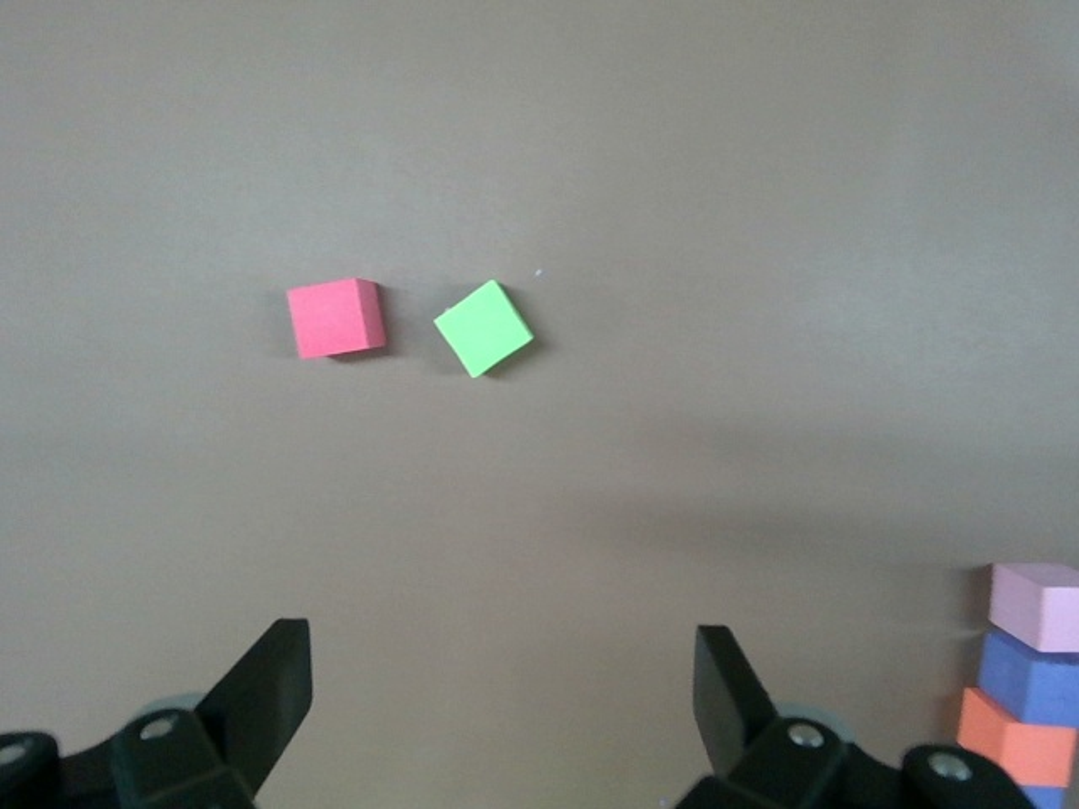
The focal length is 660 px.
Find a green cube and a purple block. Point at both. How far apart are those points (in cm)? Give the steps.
Green cube: at (484, 329), depth: about 55.4 cm
Purple block: at (1036, 597), depth: about 57.2 cm
Offset in the image plane: about 53.8 cm
Depth offset = 57.2 - 55.4 = 1.8 cm
Distance = sqrt(offset in the image plane^2 + depth offset^2) = sqrt(53.8^2 + 1.8^2) = 53.8 cm
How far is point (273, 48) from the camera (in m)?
0.575
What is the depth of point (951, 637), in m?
0.634
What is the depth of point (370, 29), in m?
0.572
